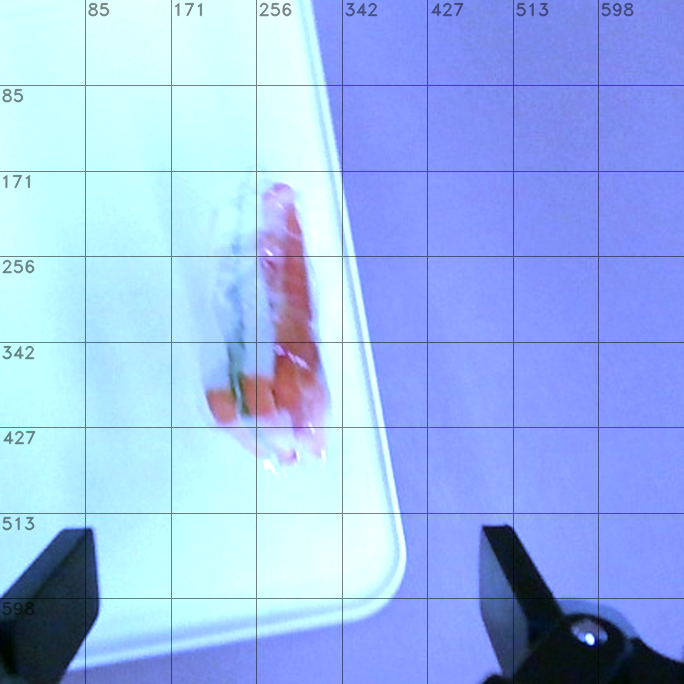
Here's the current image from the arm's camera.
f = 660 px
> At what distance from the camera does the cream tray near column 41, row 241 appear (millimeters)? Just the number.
365
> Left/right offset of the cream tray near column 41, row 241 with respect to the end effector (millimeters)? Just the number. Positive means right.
-157
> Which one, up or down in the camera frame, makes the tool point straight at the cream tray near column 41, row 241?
up
